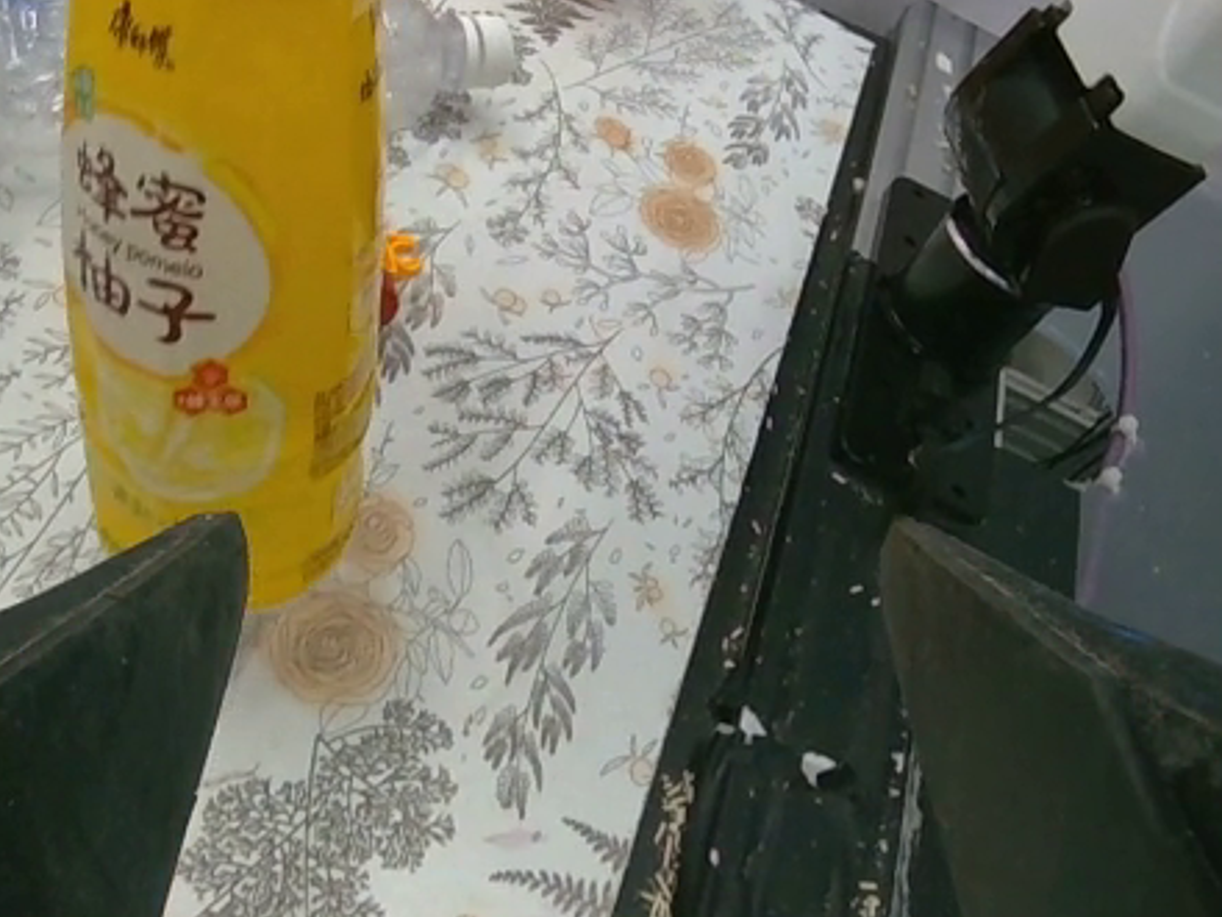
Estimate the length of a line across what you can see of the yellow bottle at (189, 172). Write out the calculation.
Actual size ≈ 5.8 cm
Endpoints: (65, 172), (379, 172)
Size in the image = 379 − 65 = 314 px
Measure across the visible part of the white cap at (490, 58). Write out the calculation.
Actual size ≈ 2.8 cm
Endpoints: (485, 15), (494, 84)
Size in the image = √((494 − 485)² + (84 − 15)²) = 70 px
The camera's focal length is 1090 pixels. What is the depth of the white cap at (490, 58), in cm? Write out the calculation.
Distance = focal length × actual size ÷ size in the image = 1090 × 2.8 ÷ 70 = 43.6 cm
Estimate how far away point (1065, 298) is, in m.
0.432
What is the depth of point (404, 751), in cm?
32.1
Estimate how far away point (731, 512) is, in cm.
41.2
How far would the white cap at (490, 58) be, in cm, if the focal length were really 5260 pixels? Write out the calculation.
Distance = focal length × actual size ÷ size in the image = 5260 × 2.8 ÷ 70 = 210.4 cm
